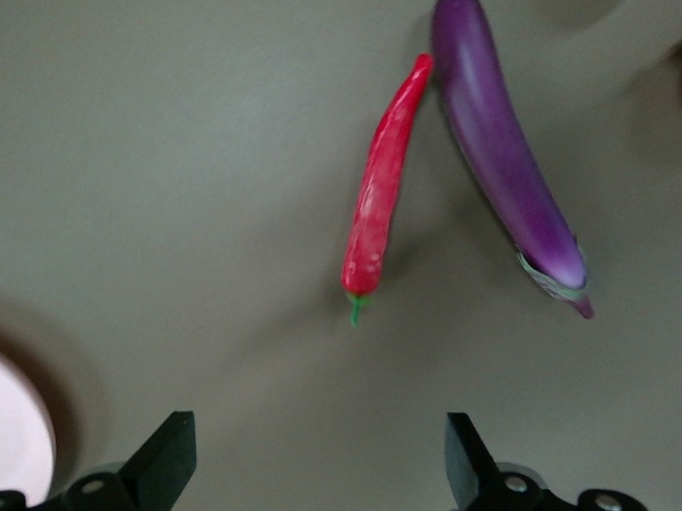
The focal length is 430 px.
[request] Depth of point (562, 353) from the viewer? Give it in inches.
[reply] 13.5 inches
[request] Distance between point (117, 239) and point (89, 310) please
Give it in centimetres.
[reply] 6.2 centimetres
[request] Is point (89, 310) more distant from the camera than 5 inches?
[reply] yes
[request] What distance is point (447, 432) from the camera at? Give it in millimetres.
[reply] 143 millimetres
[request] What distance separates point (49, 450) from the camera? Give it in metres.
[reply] 0.323 metres
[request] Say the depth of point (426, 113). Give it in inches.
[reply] 11.7 inches
